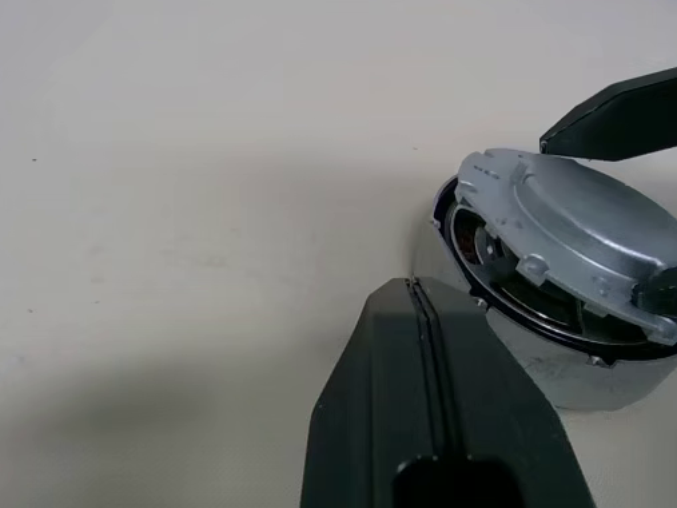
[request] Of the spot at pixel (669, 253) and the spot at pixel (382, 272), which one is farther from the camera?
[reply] the spot at pixel (382, 272)
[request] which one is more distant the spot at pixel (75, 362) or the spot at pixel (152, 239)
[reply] the spot at pixel (152, 239)
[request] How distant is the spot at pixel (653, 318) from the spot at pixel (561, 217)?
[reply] approximately 3.7 centimetres
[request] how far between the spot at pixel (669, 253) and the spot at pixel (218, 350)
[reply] approximately 13.3 centimetres
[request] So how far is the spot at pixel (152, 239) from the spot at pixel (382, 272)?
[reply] approximately 8.0 centimetres
